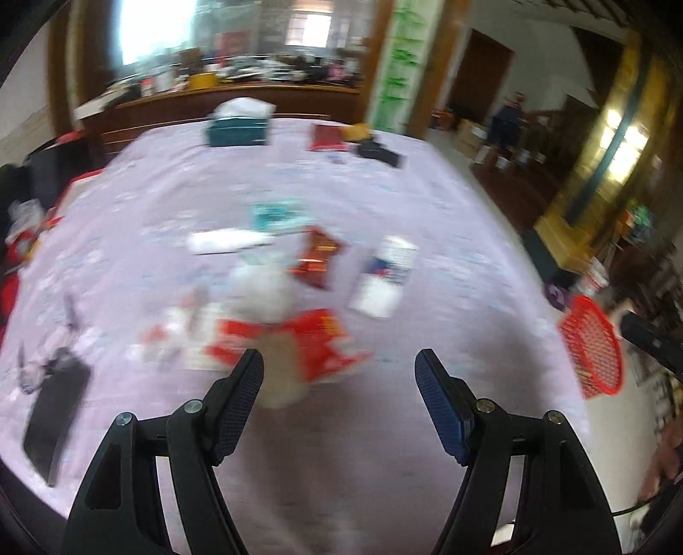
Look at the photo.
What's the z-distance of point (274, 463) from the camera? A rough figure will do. Maybe 18 centimetres.
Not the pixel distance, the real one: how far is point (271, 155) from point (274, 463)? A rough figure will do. My estimate is 52 centimetres.
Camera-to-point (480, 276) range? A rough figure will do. About 36 centimetres.
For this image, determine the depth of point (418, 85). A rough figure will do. It's 81 centimetres away.
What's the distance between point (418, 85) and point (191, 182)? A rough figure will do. Roughly 96 centimetres.
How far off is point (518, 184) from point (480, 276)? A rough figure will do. ~278 centimetres
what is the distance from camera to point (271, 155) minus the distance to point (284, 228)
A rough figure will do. By about 16 centimetres.
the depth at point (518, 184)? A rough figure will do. I'd say 225 centimetres.
